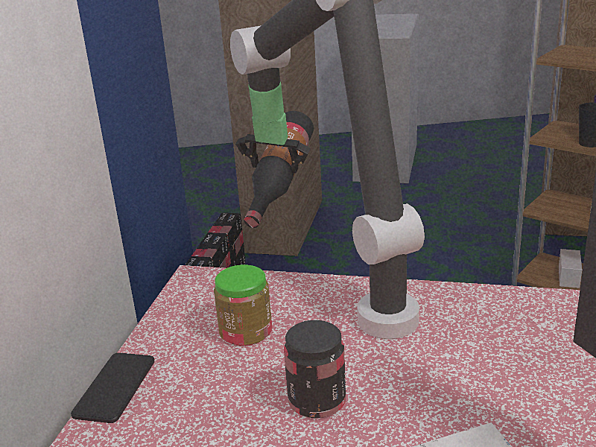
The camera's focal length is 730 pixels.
farther of the bottle at (x=276, y=168) and the phone at (x=113, y=388) - The bottle.
deeper object, the spot at (x=194, y=68) vs the jar at (x=243, y=305) - The spot at (x=194, y=68).
farther of the spot at (x=132, y=220) and the spot at (x=392, y=335) - The spot at (x=132, y=220).
